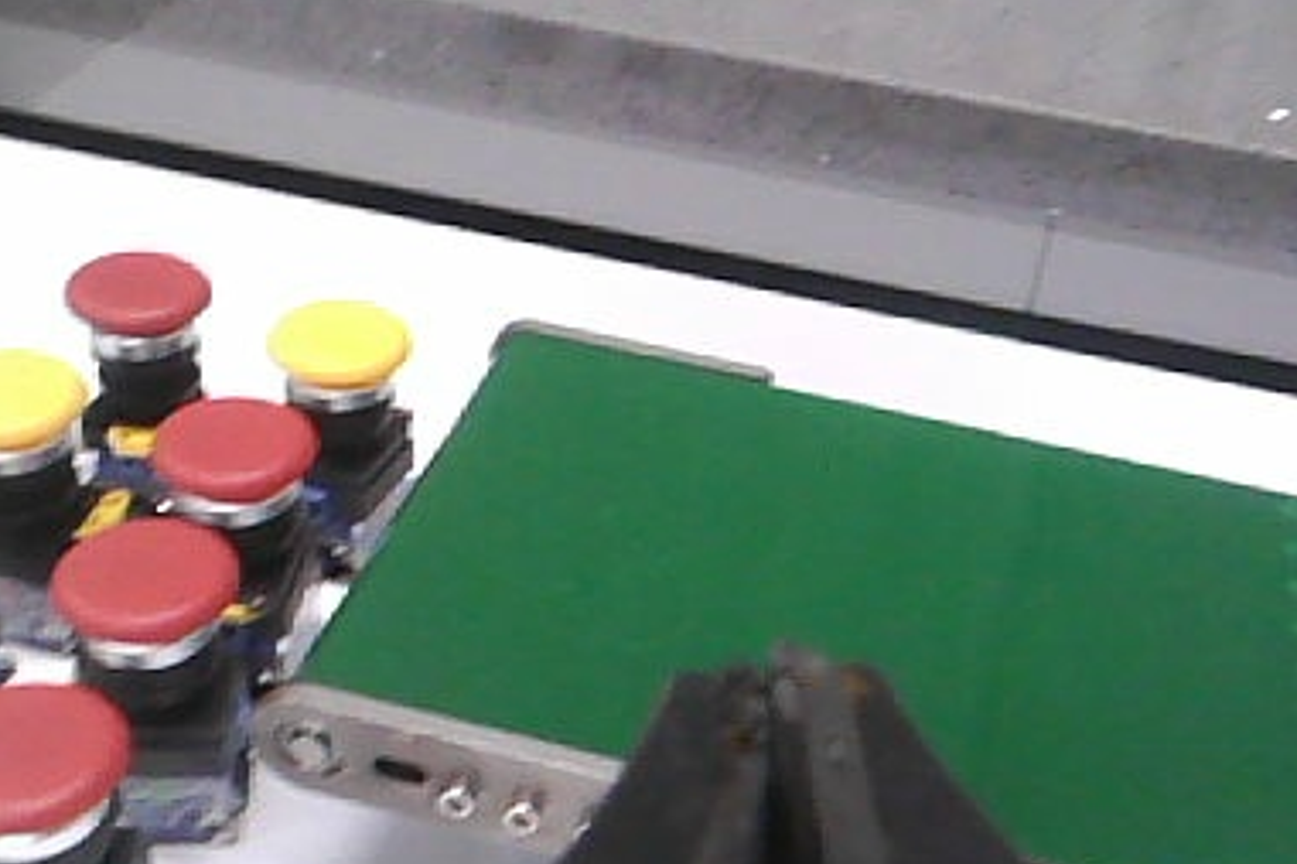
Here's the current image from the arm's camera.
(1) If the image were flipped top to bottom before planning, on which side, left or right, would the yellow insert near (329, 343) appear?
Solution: left
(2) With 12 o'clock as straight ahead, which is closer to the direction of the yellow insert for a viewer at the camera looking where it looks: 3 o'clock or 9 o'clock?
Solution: 9 o'clock
